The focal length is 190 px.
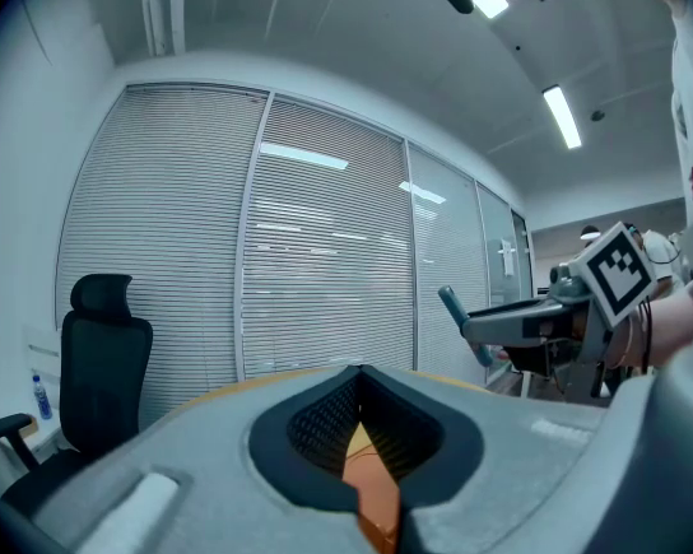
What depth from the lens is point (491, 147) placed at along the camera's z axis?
2113 millimetres

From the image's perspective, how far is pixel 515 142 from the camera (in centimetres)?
181.5

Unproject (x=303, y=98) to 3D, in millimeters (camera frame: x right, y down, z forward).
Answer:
(-325, -1221, 1030)

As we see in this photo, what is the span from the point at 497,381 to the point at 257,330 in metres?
2.469

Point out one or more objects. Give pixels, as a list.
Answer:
- knife [451, 308]
- box [376, 489]

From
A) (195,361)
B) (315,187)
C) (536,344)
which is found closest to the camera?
(536,344)

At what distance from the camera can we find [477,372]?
155.1cm

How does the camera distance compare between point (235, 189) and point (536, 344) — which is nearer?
point (536, 344)

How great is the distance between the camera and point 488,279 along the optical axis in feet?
5.675

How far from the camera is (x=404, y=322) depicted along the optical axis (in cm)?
123.6

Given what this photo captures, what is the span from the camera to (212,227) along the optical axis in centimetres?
83.0

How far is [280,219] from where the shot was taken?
965 millimetres

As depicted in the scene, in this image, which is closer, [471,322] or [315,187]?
[471,322]

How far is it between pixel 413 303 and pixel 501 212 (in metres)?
2.150

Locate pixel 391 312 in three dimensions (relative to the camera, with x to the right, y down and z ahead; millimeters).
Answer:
(288, 232, 1201)

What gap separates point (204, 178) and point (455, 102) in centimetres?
292.1

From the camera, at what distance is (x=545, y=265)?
114.25 inches

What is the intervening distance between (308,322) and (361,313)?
308 mm
